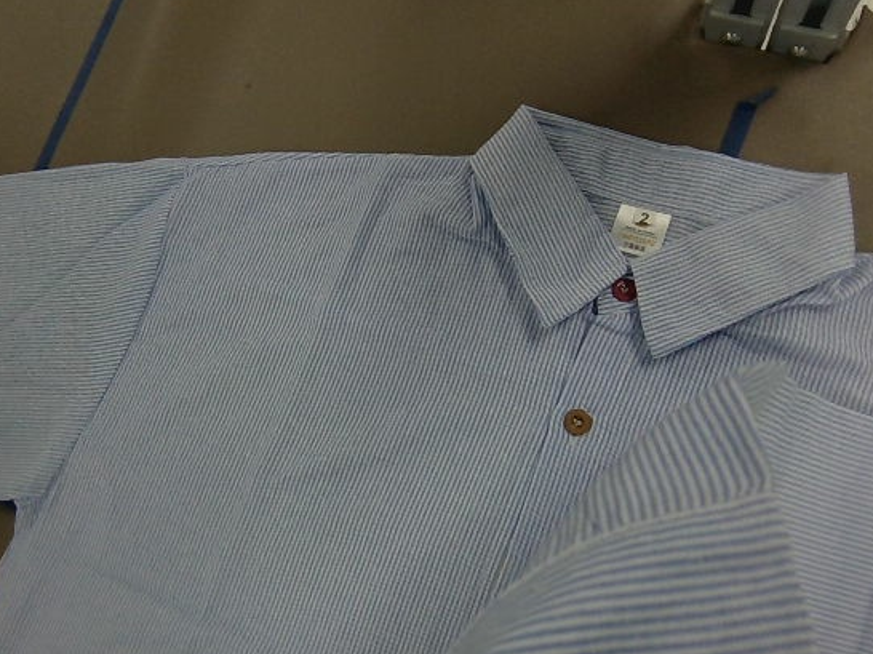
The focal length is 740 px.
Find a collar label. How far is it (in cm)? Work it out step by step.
Location: (641, 227)
Opposite edges: (612, 226), (664, 238)
Size in the image = sqrt((664 - 612)^2 + (238 - 226)^2) = 53 px
True size: about 2.6 cm
Distance from the camera = focal length * true size / size in the image = 740 * 2.6 / 53 = 36.3 cm
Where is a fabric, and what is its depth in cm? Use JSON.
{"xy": [264, 390], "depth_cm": 41.0}
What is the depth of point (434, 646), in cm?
35.9
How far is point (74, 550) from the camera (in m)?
0.420
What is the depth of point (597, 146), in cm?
39.0
